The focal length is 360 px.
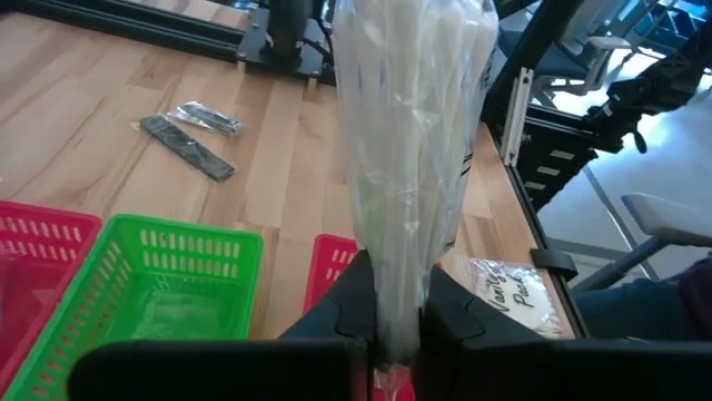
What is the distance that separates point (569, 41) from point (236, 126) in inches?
106.46

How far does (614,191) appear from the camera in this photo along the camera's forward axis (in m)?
2.284

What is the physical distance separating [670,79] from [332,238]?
0.616 metres

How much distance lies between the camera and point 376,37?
6.6 cm

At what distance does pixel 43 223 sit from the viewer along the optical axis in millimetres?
262

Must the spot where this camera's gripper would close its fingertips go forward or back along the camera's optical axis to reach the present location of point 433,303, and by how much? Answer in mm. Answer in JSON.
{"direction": "back", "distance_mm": 38}

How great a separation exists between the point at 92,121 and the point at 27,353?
0.281 meters

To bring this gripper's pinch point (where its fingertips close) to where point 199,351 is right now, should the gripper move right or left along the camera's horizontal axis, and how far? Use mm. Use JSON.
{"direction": "left", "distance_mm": 25}

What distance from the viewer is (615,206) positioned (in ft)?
7.049

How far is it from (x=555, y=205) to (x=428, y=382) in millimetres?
2230

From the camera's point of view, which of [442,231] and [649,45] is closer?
[442,231]

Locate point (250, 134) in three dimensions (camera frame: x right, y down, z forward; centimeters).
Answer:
(-13.5, -8.8, 45.2)

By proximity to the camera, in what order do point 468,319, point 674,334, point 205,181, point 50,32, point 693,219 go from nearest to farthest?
point 468,319 → point 205,181 → point 50,32 → point 674,334 → point 693,219

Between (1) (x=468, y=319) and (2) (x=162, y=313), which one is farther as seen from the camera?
(2) (x=162, y=313)

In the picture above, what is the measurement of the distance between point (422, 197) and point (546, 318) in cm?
35.3

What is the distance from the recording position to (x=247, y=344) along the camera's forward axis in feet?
0.113

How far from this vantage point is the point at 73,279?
0.232 metres

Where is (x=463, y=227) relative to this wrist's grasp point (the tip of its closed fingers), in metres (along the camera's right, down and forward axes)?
(0.119, 0.010, 0.333)

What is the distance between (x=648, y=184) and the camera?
2436mm

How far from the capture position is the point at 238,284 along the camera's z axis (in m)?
0.311

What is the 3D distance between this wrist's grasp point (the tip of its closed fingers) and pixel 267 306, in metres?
0.234

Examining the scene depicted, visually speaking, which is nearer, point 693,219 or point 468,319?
point 468,319

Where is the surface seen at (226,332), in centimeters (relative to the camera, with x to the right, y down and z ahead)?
(-10.6, 10.3, 28.9)

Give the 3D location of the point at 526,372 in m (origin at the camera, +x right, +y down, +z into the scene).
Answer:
(0.018, 0.018, 0.039)

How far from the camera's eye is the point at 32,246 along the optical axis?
0.274 meters

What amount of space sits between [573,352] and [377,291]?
0.045 m

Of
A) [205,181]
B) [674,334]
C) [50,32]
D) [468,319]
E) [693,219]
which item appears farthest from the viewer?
[693,219]
